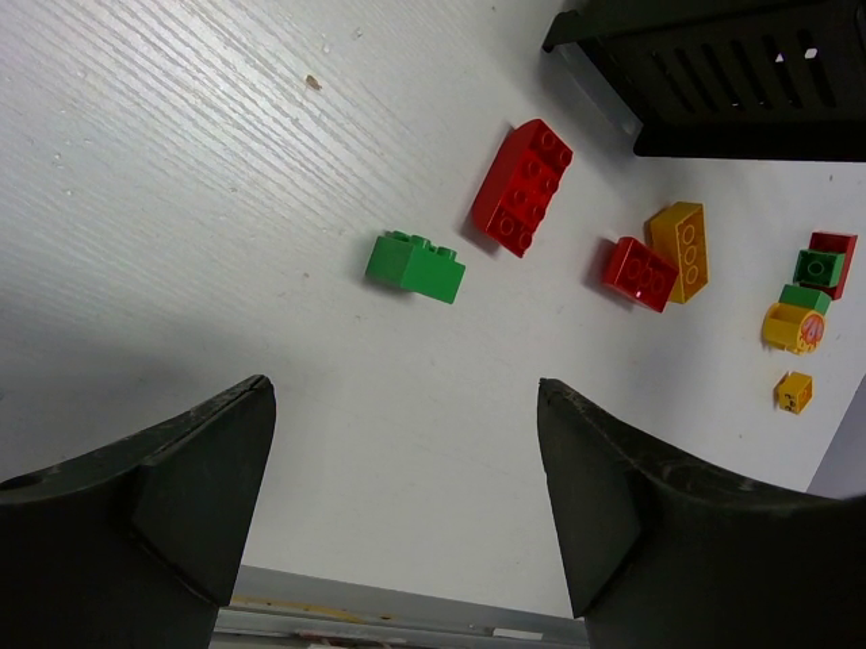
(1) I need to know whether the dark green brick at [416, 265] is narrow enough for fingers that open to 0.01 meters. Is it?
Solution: No.
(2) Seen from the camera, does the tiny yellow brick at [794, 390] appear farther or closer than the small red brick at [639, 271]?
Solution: Farther.
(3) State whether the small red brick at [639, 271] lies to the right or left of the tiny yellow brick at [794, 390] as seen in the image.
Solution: Left.
